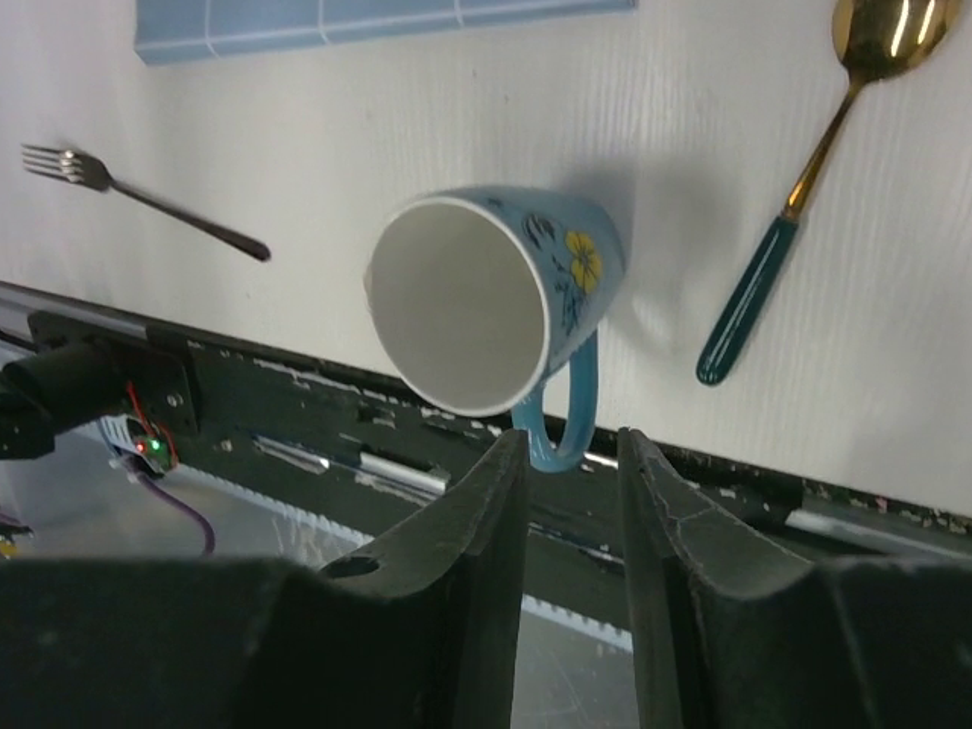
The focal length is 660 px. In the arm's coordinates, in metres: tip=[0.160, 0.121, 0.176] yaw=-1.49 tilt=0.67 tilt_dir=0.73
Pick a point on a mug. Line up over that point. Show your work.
Mug: pixel (498, 258)
Spot straight below the gripper: (736, 284)
Gap right in the image ≈ -0.100 m
Gap up in the image ≈ 0.010 m
Image right, in the arm's axes = (cos(yaw), sin(yaw)) = (cos(-1.49), sin(-1.49)) = (0.081, -0.997)
Image up, in the arm's axes = (-sin(yaw), cos(yaw)) = (0.997, 0.081)
Move = gap right × image right + gap up × image up = -0.100 × (0.081, -0.997) + 0.010 × (0.997, 0.081) = (0.002, 0.101) m
Goal = tip + move = (0.160, 0.121) + (0.002, 0.101) = (0.162, 0.222) m
Distance to move = √(0.002² + 0.101²) = 0.101 m
Lined up already (within 0.02 m)? 0.101 ≥ 0.02, so no
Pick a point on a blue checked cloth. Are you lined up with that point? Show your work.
Blue checked cloth: pixel (190, 29)
Spot straight below the gripper: (736, 284)
Gap right in the image ≈ -0.322 m
Gap up in the image ≈ 0.117 m
Image right, in the arm's axes = (cos(yaw), sin(yaw)) = (cos(-1.49), sin(-1.49)) = (0.081, -0.997)
Image up, in the arm's axes = (-sin(yaw), cos(yaw)) = (0.997, 0.081)
Move = gap right × image right + gap up × image up = -0.322 × (0.081, -0.997) + 0.117 × (0.997, 0.081) = (0.091, 0.331) m
Goal = tip + move = (0.160, 0.121) + (0.091, 0.331) = (0.251, 0.452) m
Distance to move = √(0.091² + 0.331²) = 0.343 m
Lined up (within 0.02 m)? 0.343 ≥ 0.02, so no
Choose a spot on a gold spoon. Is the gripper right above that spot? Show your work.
Gold spoon: pixel (887, 31)
Spot straight below the gripper: (736, 284)
Gap right in the image ≈ 0.046 m
Gap up in the image ≈ 0.097 m
Image right, in the arm's axes = (cos(yaw), sin(yaw)) = (cos(-1.49), sin(-1.49)) = (0.081, -0.997)
Image up, in the arm's axes = (-sin(yaw), cos(yaw)) = (0.997, 0.081)
Move = gap right × image right + gap up × image up = 0.046 × (0.081, -0.997) + 0.097 × (0.997, 0.081) = (0.100, -0.038) m
Goal = tip + move = (0.160, 0.121) + (0.100, -0.038) = (0.260, 0.083) m
Distance to move = √(0.100² + (-0.038)²) = 0.107 m
Lined up (within 0.02 m)? 0.107 ≥ 0.02, so no
